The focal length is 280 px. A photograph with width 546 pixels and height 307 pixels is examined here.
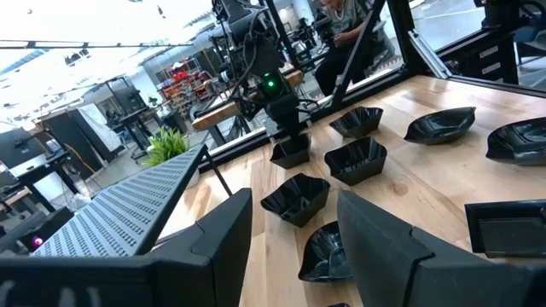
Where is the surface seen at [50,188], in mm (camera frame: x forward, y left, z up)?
(3022, 2482, -366)

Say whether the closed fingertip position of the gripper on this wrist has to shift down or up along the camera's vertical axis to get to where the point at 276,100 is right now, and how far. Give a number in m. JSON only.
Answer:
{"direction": "up", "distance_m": 0.123}

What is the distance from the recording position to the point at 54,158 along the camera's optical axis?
10.162 feet

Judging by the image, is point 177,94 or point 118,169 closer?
point 118,169

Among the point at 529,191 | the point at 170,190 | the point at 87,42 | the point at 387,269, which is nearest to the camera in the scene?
the point at 387,269

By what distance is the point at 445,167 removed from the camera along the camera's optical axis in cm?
35.3

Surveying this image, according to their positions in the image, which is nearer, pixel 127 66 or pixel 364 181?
pixel 364 181

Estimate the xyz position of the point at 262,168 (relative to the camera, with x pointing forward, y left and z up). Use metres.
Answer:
(0.608, 0.028, -0.028)

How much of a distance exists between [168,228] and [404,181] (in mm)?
441

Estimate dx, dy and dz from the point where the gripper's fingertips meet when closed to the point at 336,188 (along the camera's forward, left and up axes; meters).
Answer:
(0.309, -0.083, -0.030)

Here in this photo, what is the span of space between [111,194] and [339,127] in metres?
0.447

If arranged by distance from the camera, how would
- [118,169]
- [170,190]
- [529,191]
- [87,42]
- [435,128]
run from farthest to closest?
[87,42] → [118,169] → [435,128] → [170,190] → [529,191]

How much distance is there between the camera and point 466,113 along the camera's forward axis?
0.400 metres

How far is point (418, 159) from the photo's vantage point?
1.286ft

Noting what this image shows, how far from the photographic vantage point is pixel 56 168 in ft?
10.167

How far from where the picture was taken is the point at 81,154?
10.752ft

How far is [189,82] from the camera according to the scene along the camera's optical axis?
3.965 meters

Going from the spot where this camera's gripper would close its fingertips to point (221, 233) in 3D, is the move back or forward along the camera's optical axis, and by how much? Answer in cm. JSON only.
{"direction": "back", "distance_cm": 4.1}

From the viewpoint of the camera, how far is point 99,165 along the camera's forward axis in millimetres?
3384

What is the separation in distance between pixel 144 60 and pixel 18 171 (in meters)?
2.234

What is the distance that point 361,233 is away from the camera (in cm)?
8.5

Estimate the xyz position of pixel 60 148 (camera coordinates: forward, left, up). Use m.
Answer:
(3.156, 2.473, 0.082)

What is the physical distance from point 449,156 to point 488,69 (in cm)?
37.2

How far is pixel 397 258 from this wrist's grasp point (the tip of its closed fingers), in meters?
0.048

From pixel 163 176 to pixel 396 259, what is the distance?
1.363 feet

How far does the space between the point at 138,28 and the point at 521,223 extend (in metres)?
4.829

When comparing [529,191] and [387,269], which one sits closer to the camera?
[387,269]
